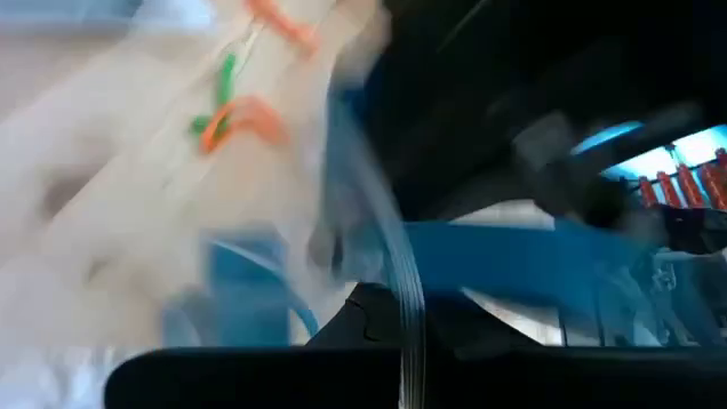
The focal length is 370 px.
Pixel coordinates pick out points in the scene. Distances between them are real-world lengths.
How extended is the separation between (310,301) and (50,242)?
14.5 cm

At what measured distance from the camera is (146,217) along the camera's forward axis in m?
0.208

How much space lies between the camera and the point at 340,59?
382 mm

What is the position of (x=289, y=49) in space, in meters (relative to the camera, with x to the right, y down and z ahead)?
(-0.067, -0.141, 0.338)

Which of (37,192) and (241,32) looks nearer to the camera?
(37,192)

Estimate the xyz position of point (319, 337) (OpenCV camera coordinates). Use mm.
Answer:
(-7, 22, 60)

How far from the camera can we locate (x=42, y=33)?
0.209 meters

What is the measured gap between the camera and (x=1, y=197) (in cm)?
17.1

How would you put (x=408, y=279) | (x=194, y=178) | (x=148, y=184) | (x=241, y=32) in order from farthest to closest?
(x=241, y=32) > (x=194, y=178) > (x=148, y=184) > (x=408, y=279)

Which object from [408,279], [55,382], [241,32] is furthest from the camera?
[241,32]

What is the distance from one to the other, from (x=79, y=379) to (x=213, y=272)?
7.7 cm

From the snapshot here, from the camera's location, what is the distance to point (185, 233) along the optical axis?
0.218m

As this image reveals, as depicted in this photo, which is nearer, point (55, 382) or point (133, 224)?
point (55, 382)

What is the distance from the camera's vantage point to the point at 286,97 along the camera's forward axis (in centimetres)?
31.3

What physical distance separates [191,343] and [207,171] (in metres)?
0.106

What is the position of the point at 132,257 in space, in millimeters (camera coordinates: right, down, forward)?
(-123, 28, 195)

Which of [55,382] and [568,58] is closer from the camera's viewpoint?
[568,58]

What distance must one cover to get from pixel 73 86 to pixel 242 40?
13.5 centimetres

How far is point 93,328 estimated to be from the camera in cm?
17.4

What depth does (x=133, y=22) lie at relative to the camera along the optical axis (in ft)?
0.801

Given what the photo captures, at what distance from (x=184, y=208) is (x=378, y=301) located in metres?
0.188

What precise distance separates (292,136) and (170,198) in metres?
0.110

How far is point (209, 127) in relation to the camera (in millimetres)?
252
